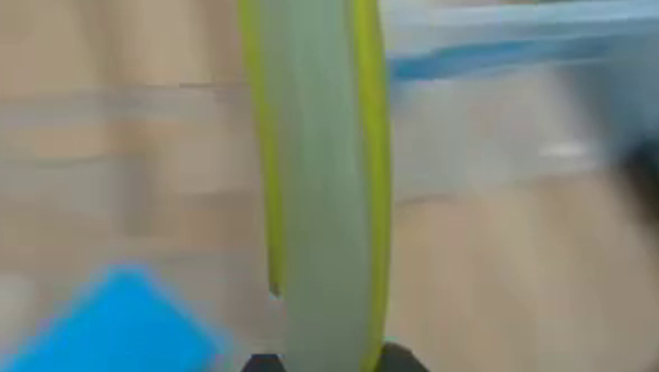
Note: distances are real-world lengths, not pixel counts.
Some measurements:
The distance separating the point at (489,144) and the point at (164,258) is roughly 8.2 inches.
The segment joining the point at (494,99) and the point at (534,330) has a length of 5.8 inches.
Of the point at (140,45) and the point at (164,258), the more remote from the camera is the point at (140,45).
Between the point at (357,256) and the point at (619,247), the distance is 15.3 inches.
Checking the point at (357,256) against the point at (494,99), the farther from the camera turns out to be the point at (494,99).
Measured from the camera, the point at (489,144) is 17.8 inches away.
Seen from the camera, the point at (619,247) lies at a depth of 17.5 inches.
